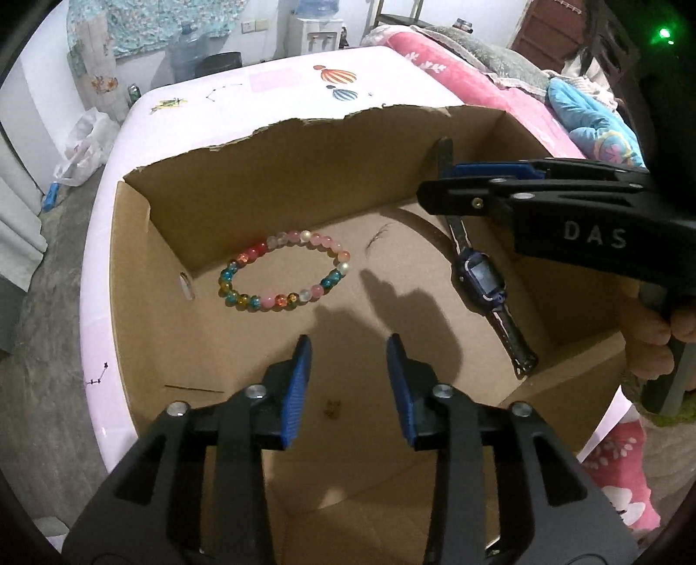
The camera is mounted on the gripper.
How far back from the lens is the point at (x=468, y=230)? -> 25.2 cm.
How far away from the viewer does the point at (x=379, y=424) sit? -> 16.8 cm.
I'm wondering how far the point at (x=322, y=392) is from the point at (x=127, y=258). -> 14.6 cm.
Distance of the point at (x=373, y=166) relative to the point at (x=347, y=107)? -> 20.8 cm.
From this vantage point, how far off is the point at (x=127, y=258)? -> 8.6 cm.
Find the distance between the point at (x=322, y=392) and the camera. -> 17.3 cm.
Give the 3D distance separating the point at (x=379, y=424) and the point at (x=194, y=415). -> 13.7 cm.
